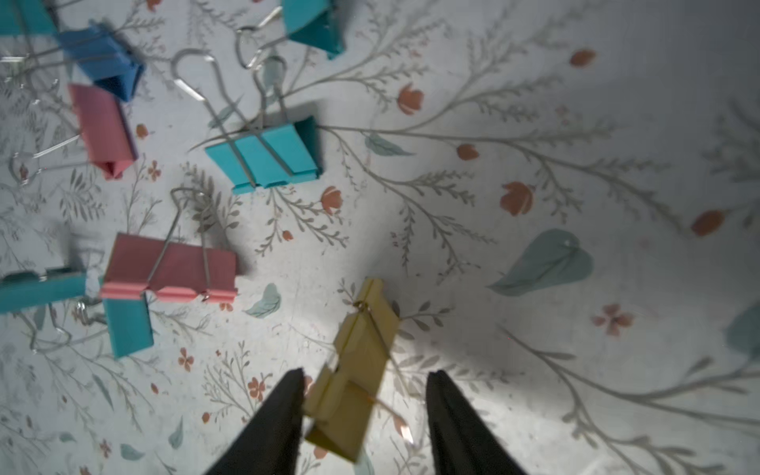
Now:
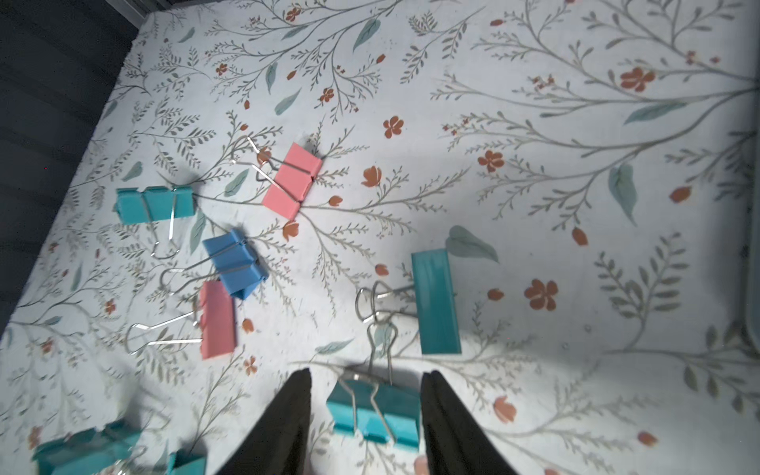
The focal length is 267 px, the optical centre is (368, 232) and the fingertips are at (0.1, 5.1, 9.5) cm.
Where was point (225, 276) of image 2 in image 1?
[84, 66]
